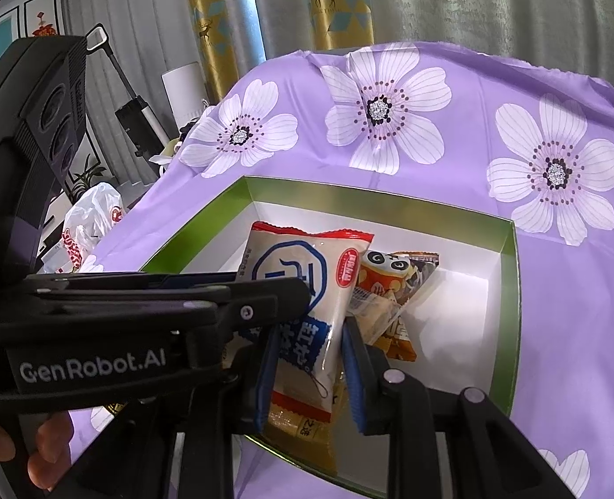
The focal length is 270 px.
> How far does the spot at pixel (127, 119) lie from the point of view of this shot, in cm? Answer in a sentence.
Along the camera's viewing axis, the spot at pixel (127, 119) is 92 cm out.
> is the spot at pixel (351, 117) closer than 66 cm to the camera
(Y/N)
Y.
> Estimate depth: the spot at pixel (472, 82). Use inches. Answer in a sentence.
From the viewpoint of this photo, the spot at pixel (472, 82) is 11 in away.
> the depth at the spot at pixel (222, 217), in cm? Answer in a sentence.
The estimated depth of the spot at pixel (222, 217) from the camera is 27 cm.
